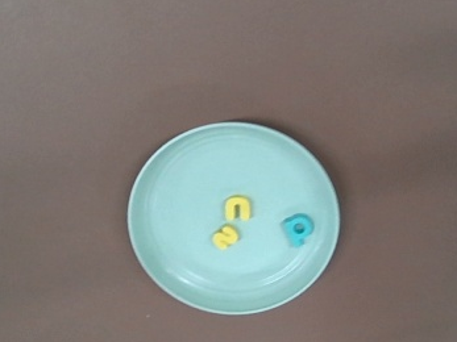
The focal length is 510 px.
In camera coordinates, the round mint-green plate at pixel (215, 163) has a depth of 476 mm.
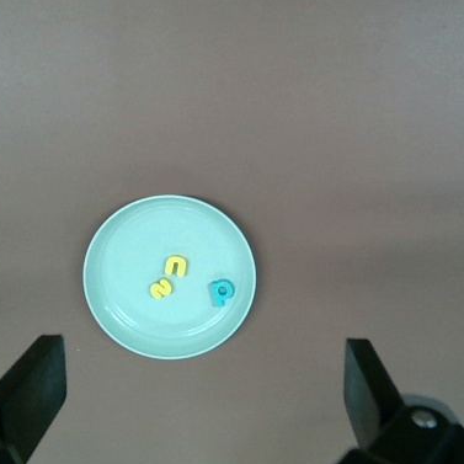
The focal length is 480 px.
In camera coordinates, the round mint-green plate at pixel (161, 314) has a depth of 572 mm.
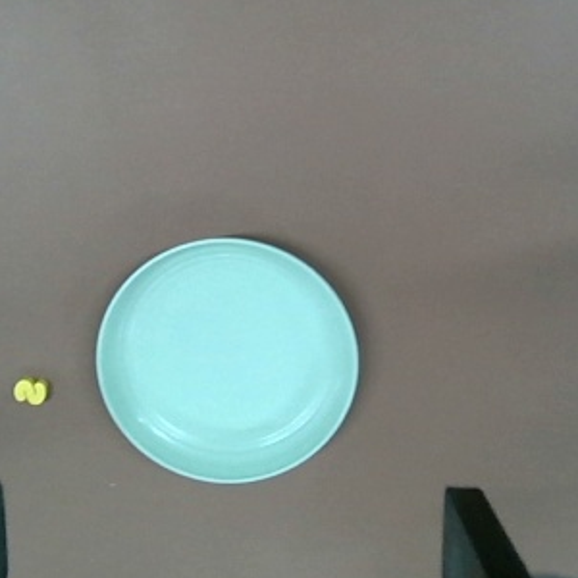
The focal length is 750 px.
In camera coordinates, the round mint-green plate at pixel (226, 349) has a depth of 583 mm.
